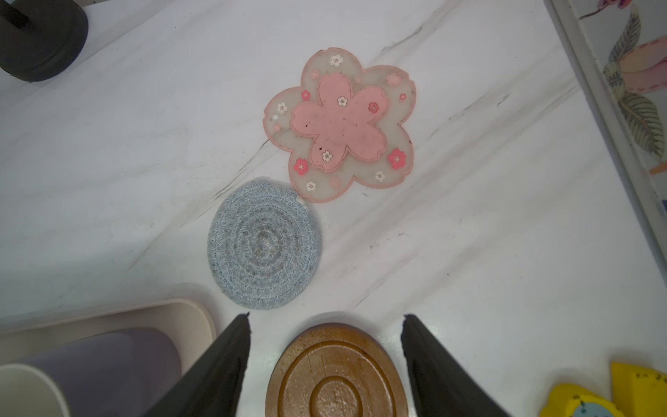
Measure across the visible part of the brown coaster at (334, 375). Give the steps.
Physical span ~ 9.6 cm
Edge pixels: (273, 370), (396, 370)
Span in the image = 396 - 273 = 123 px
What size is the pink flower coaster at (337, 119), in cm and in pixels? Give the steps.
Physical span ~ 14.7 cm
Edge pixels: (269, 138), (414, 105)
Span in the image = sqrt((414 - 269)**2 + (138 - 105)**2) = 149 px
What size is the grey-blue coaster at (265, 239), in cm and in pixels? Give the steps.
Physical span ~ 10.7 cm
Edge pixels: (209, 230), (318, 262)
Span in the image = sqrt((318 - 209)**2 + (262 - 230)**2) = 114 px
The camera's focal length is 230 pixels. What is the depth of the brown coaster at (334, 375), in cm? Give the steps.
Depth = focal length * physical span / span in the image = 230 * 9.6 / 123 = 18.0 cm
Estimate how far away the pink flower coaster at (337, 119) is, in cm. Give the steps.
Depth = focal length * physical span / span in the image = 230 * 14.7 / 149 = 22.7 cm
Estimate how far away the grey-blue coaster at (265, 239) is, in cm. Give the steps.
Depth = focal length * physical span / span in the image = 230 * 10.7 / 114 = 21.6 cm
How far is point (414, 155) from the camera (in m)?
0.220
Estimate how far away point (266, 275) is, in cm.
21.0
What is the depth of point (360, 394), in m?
0.180
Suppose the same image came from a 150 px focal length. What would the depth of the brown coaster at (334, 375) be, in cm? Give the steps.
Depth = focal length * physical span / span in the image = 150 * 9.6 / 123 = 11.7 cm
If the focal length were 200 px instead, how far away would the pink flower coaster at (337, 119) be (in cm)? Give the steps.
Depth = focal length * physical span / span in the image = 200 * 14.7 / 149 = 19.7 cm
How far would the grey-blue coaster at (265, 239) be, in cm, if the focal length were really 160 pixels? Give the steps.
Depth = focal length * physical span / span in the image = 160 * 10.7 / 114 = 15.0 cm
